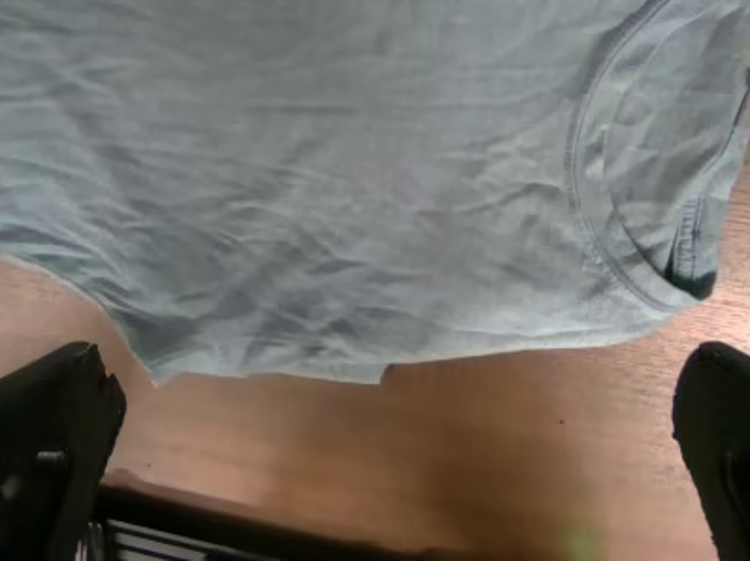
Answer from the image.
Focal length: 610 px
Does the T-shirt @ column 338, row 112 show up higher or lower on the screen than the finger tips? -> Higher.
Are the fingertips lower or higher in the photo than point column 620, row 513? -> Higher.
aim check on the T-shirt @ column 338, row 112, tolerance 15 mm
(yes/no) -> No.
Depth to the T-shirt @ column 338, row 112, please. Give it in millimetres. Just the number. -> 304
